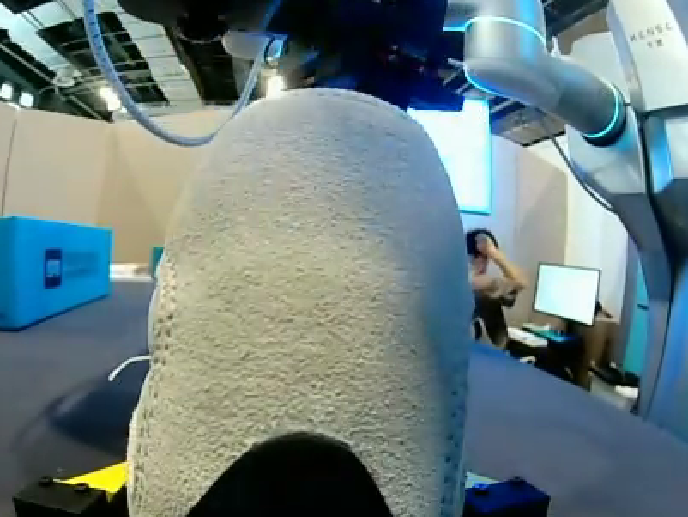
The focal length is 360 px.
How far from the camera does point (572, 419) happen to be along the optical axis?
0.790 feet

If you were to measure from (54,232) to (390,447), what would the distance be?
533 millimetres

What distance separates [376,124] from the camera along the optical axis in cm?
9.1

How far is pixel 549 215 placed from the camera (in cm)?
267.2

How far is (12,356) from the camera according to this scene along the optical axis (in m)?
0.220

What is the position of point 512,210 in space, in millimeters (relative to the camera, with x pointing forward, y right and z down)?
(2487, 1250, -395)

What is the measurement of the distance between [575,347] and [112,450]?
2582 millimetres

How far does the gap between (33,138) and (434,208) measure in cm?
279.8

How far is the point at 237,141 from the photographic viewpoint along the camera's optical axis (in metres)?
0.086

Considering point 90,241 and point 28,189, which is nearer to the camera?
point 90,241

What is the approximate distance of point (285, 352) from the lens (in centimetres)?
7.1

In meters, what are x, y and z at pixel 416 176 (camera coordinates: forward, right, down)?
(0.090, 0.019, -0.021)

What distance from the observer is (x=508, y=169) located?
2475mm

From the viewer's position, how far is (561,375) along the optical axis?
1.997 m

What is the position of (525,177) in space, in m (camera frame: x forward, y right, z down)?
(2.552, 1.429, -0.675)

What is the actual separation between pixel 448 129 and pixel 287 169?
1987mm

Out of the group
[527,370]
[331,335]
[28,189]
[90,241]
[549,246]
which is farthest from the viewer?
[549,246]

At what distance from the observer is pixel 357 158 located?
8.6 cm

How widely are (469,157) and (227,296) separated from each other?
6.382 ft

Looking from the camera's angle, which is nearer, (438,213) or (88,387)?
(438,213)

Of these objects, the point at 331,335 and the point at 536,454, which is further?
the point at 536,454

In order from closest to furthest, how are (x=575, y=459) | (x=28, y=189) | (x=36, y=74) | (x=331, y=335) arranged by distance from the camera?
(x=331, y=335)
(x=575, y=459)
(x=28, y=189)
(x=36, y=74)

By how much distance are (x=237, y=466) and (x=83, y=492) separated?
0.049 meters
